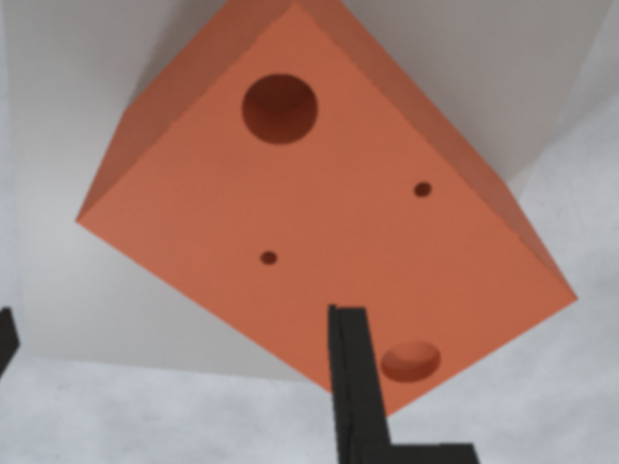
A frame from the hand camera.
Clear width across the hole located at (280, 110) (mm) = 19
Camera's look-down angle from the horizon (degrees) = 54
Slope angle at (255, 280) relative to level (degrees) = 0
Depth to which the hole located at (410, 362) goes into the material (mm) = 6
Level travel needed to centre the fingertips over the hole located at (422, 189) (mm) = 64
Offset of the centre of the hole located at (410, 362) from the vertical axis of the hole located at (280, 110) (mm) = 103
